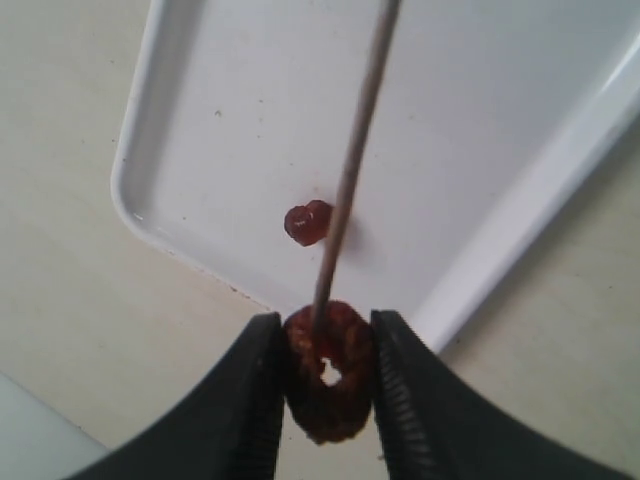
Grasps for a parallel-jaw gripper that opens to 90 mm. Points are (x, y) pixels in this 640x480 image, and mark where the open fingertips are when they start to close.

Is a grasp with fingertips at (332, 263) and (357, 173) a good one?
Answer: No

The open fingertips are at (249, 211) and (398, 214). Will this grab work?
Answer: Yes

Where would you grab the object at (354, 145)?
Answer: [[270, 236], [369, 164]]

